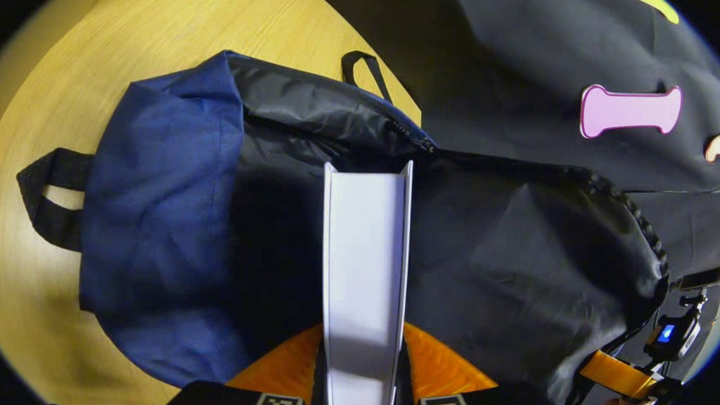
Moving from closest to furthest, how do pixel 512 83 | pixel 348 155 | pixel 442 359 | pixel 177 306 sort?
1. pixel 442 359
2. pixel 177 306
3. pixel 348 155
4. pixel 512 83

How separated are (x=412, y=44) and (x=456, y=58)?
2.97 inches

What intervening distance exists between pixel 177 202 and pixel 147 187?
2.6 centimetres

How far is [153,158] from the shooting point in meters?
0.130

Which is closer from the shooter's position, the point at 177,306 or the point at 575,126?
the point at 177,306

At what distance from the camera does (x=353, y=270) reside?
0.106 metres

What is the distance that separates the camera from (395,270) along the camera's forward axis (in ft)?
0.343

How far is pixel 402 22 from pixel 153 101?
1.222 feet

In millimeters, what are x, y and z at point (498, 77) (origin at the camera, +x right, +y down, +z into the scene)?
(230, -242, 370)

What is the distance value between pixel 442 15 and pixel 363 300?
43.0 centimetres

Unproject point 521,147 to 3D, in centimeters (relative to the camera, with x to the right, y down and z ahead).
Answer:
(32.7, -13.2, 47.2)

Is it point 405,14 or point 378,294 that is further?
point 405,14

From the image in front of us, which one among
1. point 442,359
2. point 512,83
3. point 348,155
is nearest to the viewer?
point 442,359

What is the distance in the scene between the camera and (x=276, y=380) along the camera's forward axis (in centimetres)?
7.4

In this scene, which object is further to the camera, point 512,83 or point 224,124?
point 512,83

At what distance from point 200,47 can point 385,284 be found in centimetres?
22.4

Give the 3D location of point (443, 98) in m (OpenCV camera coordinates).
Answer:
(0.151, -0.216, 0.447)

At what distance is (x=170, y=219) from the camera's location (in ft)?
0.479

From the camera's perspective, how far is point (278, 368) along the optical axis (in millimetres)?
83

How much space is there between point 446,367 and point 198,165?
0.624 ft

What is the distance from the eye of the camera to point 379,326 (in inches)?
4.15

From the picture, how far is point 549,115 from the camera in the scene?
15.54 inches

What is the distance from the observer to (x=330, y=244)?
105mm
